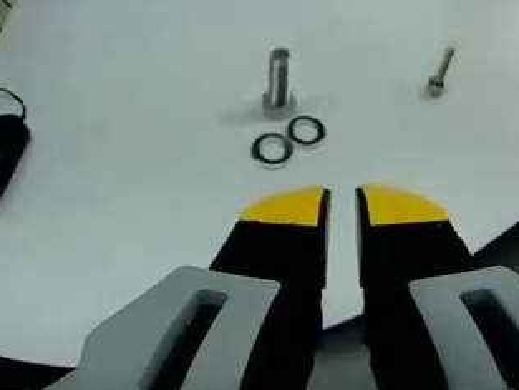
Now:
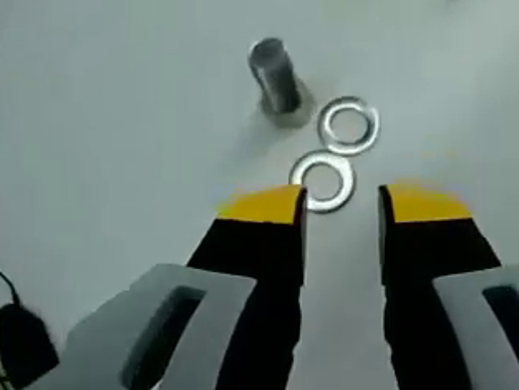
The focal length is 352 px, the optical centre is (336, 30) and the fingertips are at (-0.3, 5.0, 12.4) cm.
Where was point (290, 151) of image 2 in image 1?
[262, 129]
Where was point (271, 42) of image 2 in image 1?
[283, 50]
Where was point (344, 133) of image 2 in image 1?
[301, 135]
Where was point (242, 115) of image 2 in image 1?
[249, 100]
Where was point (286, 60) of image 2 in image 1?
[288, 62]
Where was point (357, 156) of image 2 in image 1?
[302, 149]
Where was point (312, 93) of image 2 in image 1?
[295, 103]
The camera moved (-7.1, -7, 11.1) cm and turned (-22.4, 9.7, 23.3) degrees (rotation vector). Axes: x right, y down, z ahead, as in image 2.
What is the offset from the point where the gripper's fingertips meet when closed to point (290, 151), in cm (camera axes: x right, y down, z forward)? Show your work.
Match in image 1: (262, 129)
Lens distortion: small
With the camera's turn undone = (262, 129) rotated by (22.4, -9.7, -23.3) degrees = (221, 26)
Parallax in y = 26 - 151 = -125 px
Pixels from centre = 26 - 30 = -4 px
Depth = (focal length × move down - pixels from centre × move ahead) / parallax = (352 × (-7) - (-4) × 11.1) / (-125) = (-2464 - (-44.4)) / (-125) = -2419.6 / (-125) = 19.4 cm
Right of the camera ≈ -2.7 cm
Down from the camera ≈ 7.0 cm
From the fingertips = (right, down, depth) - fingertips = (-2.7, 7.0, 19.4) - (-0.3, 5.0, 12.4) = (-2.4, 2.0, 7.0) cm
Would closing now pinch that exact spot? no
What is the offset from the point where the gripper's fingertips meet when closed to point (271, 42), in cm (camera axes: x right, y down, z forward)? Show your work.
Match in image 1: (283, 50)
Lens distortion: small
With the camera's turn undone = (283, 50) rotated by (22.4, -9.7, -23.3) degrees = (201, -56)
Parallax in y = -56 - 42 = -98 px
Pixels from centre = -56 - 30 = -86 px
Depth = (focal length × move down - pixels from centre × move ahead) / parallax = (352 × (-7) - (-86) × 11.1) / (-98) = (-2464 - (-954.6)) / (-98) = -1509.4 / (-98) = 15.4 cm
Right of the camera = (x - centre x) × depth / focal length = (271 - 336) × 15.4 / 352 = -2.8 cm
Down from the camera = (y - centre y) × depth / focal length = (42 - 30) × 15.4 / 352 = 0.5 cm
From the fingertips = (right, down, depth) - fingertips = (-2.8, 0.5, 15.4) - (-0.3, 5.0, 12.4) = (-2.5, -4.5, 3.0) cm
Would closing now pinch that exact spot? no
